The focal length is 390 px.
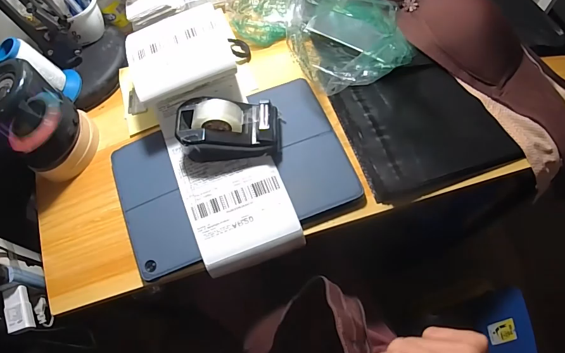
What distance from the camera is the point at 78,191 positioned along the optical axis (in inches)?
16.34

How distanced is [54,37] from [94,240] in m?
0.258

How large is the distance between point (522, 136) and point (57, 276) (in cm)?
56.6

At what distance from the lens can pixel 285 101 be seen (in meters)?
0.433

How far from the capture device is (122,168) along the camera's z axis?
0.413m

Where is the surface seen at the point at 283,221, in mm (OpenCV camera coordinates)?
(1, 44, 376)

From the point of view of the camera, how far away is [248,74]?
1.528ft

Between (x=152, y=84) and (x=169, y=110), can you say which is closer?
(x=152, y=84)

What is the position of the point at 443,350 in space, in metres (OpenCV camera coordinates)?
(0.092, 0.093, 0.188)

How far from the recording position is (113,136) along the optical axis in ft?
1.463

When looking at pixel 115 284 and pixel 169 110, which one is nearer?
pixel 115 284

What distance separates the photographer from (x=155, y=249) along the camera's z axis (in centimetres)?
37.1

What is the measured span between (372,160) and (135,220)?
9.99 inches

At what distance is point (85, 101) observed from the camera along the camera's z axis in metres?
0.452

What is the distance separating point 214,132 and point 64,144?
6.71 inches

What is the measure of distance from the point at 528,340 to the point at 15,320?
0.751 meters

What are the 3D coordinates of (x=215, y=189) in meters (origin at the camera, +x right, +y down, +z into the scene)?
(-0.067, 0.013, 0.390)

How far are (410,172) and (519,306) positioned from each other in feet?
1.231

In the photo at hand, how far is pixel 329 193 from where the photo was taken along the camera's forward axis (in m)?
0.385

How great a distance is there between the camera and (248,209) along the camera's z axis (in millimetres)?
380
